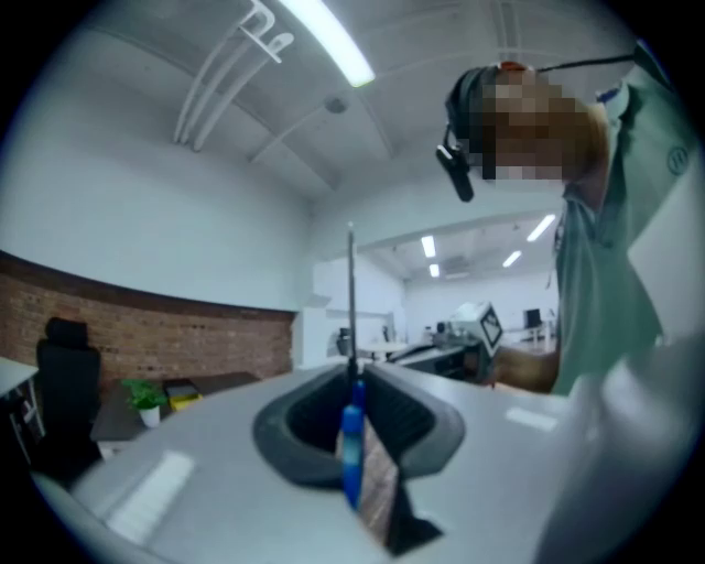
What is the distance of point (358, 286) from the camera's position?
3.259 m

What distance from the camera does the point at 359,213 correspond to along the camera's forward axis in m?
1.834

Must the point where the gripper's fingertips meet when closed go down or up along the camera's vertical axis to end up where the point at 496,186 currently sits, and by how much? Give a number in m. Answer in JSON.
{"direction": "up", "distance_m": 0.909}

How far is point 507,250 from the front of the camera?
3983 millimetres

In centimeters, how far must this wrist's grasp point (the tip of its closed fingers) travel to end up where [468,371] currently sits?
21.4

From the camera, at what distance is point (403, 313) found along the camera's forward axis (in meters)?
5.322

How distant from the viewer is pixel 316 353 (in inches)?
74.83

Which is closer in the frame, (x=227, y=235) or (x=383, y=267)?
(x=227, y=235)

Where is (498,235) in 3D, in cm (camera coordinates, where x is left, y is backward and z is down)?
(-412.2, -374.2, -129.0)

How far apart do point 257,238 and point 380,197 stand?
1385 mm

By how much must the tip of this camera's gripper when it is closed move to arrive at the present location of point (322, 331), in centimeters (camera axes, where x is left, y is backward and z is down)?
(40.1, -195.2, 59.5)

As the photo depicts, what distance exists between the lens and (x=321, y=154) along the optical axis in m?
1.749

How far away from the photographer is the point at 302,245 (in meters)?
2.086

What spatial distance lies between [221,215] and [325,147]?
138.0cm

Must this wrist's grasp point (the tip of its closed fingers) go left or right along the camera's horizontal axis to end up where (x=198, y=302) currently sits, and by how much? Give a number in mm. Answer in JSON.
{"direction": "left", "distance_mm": 1276}

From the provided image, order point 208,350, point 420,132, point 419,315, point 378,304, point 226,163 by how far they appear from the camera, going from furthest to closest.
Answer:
point 419,315
point 378,304
point 420,132
point 226,163
point 208,350

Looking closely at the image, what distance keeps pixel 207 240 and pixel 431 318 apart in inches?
226.63

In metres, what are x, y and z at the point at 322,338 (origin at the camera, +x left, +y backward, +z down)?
(0.390, -2.027, 0.740)

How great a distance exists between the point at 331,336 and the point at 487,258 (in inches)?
215.10

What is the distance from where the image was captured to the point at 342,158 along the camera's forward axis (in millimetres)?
1820

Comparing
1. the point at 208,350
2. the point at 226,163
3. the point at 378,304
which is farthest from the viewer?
the point at 378,304

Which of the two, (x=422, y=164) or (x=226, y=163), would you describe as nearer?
(x=226, y=163)

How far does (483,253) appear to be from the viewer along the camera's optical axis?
4.488 m

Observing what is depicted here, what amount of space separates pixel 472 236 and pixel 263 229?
4378mm

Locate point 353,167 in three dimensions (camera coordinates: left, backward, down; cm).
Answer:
(-0.2, -198.8, -151.8)

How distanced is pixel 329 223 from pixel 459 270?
16.204 ft

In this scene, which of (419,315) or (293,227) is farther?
(419,315)
